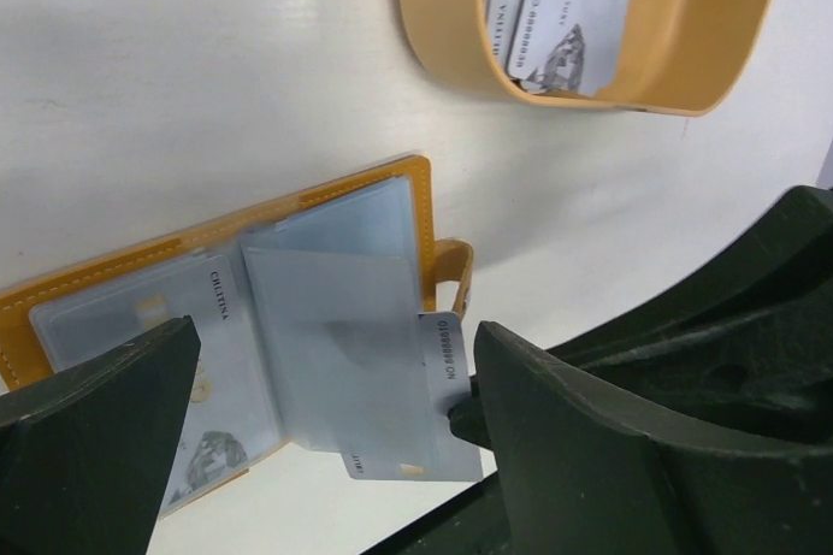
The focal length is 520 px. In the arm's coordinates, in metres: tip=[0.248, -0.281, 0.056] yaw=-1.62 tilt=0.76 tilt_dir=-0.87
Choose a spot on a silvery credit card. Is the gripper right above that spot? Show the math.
Silvery credit card: at (454, 465)
Going straight down, the gripper lands at: (290, 293)
Error right in the image: about 0.042 m
Error up in the image: about -0.065 m
Image right, in the arm's axes = (cos(yaw), sin(yaw)) = (cos(-1.62), sin(-1.62)) = (-0.049, -0.999)
Image up, in the arm's axes = (-sin(yaw), cos(yaw)) = (0.999, -0.049)
Move = error right * image right + error up * image up = 0.042 * (-0.049, -0.999) + (-0.065) * (0.999, -0.049) = (-0.067, -0.039) m
Goal = tip + move = (0.248, -0.281) + (-0.067, -0.039) = (0.181, -0.320) m
Length of the move = sqrt((-0.067)^2 + (-0.039)^2) = 0.078 m
Lined up (within 0.02 m)? 0.078 >= 0.02, so no
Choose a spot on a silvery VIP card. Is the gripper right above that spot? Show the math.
Silvery VIP card: at (568, 40)
Going straight down, the gripper lands at: (290, 293)
Error right in the image: about 0.110 m
Error up in the image: about 0.078 m
Image right, in the arm's axes = (cos(yaw), sin(yaw)) = (cos(-1.62), sin(-1.62)) = (-0.049, -0.999)
Image up, in the arm's axes = (-sin(yaw), cos(yaw)) = (0.999, -0.049)
Move = error right * image right + error up * image up = 0.110 * (-0.049, -0.999) + 0.078 * (0.999, -0.049) = (0.073, -0.114) m
Goal = tip + move = (0.248, -0.281) + (0.073, -0.114) = (0.321, -0.395) m
Length of the move = sqrt(0.073^2 + (-0.114)^2) = 0.135 m
Lined up (within 0.02 m)? 0.135 >= 0.02, so no
